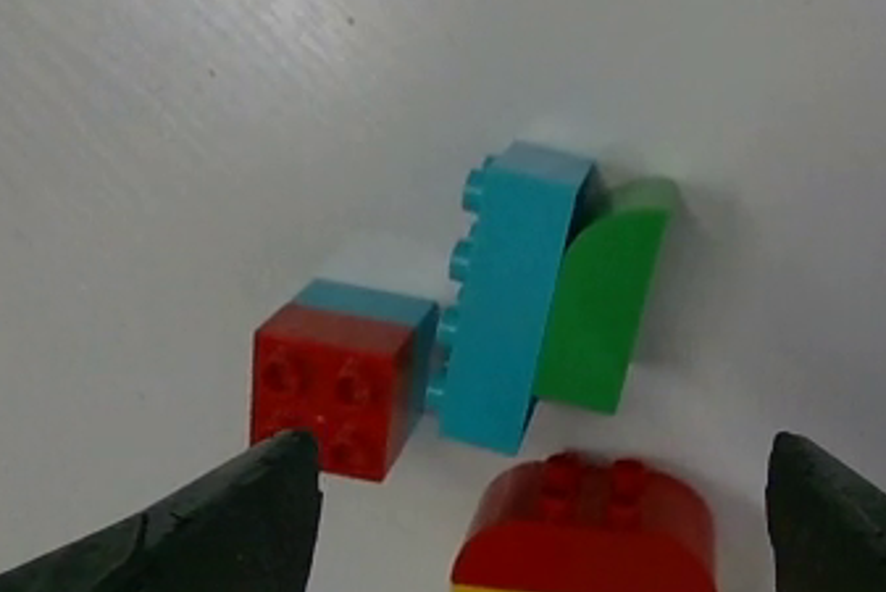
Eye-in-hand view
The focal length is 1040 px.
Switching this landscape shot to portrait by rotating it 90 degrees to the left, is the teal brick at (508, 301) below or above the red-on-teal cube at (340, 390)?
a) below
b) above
b)

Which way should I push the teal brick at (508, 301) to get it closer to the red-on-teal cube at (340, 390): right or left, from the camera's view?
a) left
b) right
a)

